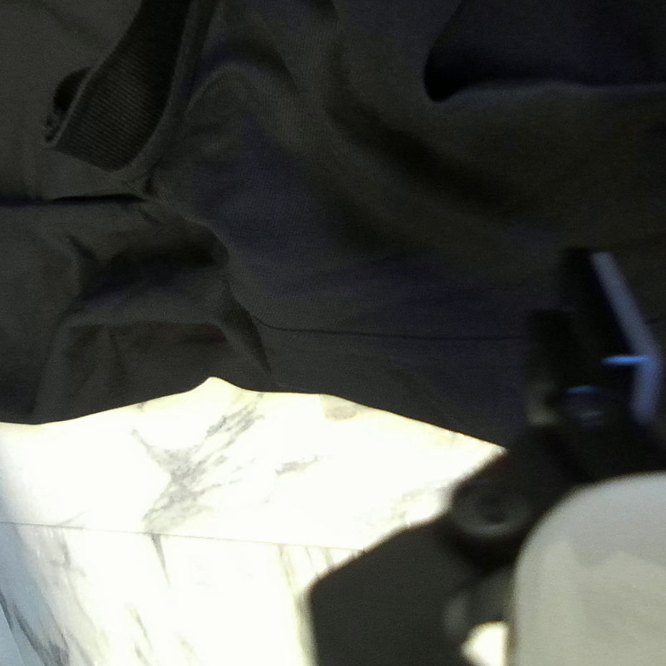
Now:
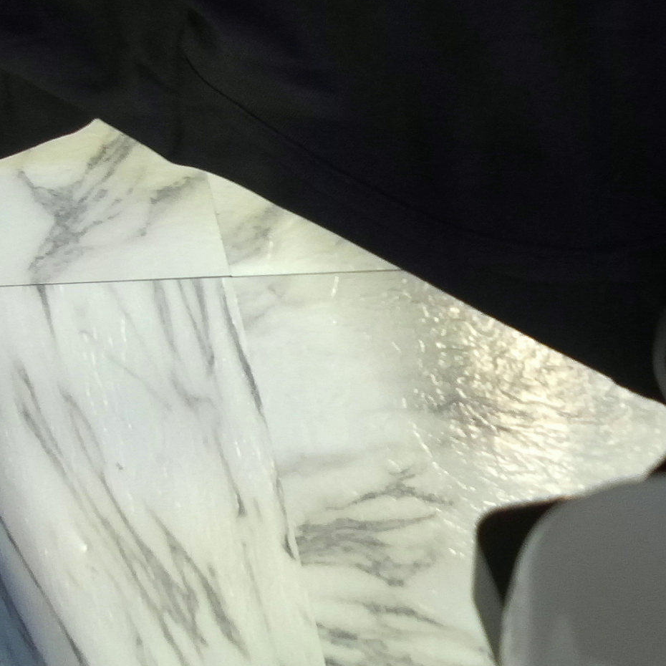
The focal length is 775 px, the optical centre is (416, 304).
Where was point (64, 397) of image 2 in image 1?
[180, 641]
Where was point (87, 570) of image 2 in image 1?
out of view
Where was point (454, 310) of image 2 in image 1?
hidden
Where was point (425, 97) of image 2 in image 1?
hidden
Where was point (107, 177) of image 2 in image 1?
[228, 445]
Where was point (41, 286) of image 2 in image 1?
[156, 536]
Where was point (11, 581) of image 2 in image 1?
out of view
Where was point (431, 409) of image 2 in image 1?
out of view
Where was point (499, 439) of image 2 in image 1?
out of view
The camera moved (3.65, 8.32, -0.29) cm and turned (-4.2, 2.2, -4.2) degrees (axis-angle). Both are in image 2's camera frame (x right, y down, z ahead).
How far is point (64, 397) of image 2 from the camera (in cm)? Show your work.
Match in image 1: (180, 641)
Lens distortion: small
With the camera's turn undone = (180, 641) rotated by (4.2, -2.2, 4.2) degrees = (132, 561)
Parallax in y = 561 - 397 = 164 px
Pixels from centre = 561 - 304 = 257 px
Depth = (focal length * move down - pixels from centre * move ahead) / parallax = (775 * 8.32 - 257 * (-0.29)) / 164 = (6448 - (-74.53)) / 164 = 6522.53 / 164 = 39.8 cm
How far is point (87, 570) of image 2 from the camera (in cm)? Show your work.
Match in image 1: out of view, so can't triangulate
Depth by eye ≈ 44.4 cm
